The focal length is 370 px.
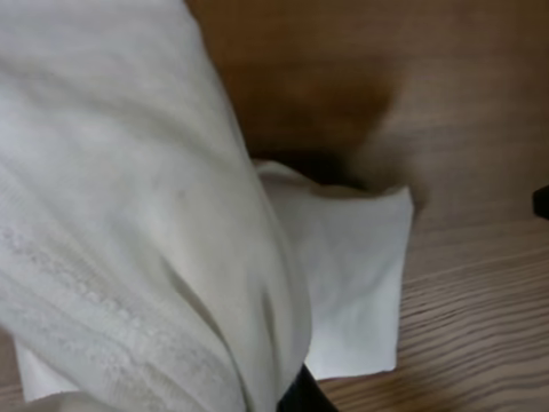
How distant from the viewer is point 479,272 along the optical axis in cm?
32.9

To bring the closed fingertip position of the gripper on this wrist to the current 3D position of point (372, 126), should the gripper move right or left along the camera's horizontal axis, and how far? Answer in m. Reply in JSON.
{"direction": "right", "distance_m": 0.080}

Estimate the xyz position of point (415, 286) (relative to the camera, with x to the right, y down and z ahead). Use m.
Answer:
(0.114, 0.066, 0.310)

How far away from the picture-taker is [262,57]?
0.817 ft

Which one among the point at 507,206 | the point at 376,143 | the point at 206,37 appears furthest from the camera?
the point at 507,206

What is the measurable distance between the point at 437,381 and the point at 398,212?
6.75 inches

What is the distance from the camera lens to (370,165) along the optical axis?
284 mm

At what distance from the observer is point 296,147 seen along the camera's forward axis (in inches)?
10.37

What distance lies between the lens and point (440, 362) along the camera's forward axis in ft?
1.07

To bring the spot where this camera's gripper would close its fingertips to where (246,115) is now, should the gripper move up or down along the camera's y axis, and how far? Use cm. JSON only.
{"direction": "up", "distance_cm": 9.5}

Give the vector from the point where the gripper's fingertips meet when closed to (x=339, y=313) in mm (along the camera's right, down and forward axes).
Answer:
(53, 41, 169)

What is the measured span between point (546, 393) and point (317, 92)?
36.2 cm

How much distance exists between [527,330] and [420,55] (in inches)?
10.52

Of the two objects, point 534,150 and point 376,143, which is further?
point 534,150

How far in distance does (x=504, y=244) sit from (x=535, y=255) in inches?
1.53

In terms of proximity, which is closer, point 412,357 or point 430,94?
point 430,94

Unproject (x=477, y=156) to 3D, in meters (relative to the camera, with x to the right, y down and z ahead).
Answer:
(0.166, -0.041, 0.315)

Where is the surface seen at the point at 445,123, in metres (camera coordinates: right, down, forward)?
(0.134, -0.065, 0.302)

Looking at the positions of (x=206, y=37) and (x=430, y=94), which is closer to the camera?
(x=206, y=37)

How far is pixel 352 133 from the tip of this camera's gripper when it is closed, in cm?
21.1

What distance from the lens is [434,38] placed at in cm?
29.0

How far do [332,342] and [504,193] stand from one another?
198 millimetres

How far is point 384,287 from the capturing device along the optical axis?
0.27 metres

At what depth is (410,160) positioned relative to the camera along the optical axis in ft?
0.97

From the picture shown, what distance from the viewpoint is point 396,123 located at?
11.31 inches

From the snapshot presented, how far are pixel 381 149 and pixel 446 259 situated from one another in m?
0.11

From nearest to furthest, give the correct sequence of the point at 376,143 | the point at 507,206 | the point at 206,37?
the point at 206,37 < the point at 376,143 < the point at 507,206
